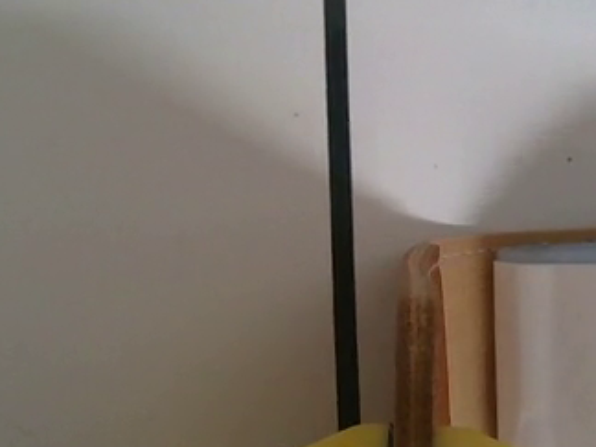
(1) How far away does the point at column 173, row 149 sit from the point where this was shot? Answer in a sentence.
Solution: From the lens, the point at column 173, row 149 is about 0.11 m away.
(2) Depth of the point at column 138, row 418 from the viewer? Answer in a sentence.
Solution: Measured from the camera, the point at column 138, row 418 is 0.11 m away.
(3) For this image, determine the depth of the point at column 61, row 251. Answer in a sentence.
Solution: As far as I can tell, the point at column 61, row 251 is 0.11 m from the camera.
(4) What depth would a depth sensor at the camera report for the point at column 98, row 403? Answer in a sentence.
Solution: The estimated depth of the point at column 98, row 403 from the camera is 0.11 m.
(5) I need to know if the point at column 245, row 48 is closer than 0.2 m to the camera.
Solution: Yes
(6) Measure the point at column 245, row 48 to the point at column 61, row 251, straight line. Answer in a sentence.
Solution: The distance from the point at column 245, row 48 to the point at column 61, row 251 is 0.04 m.
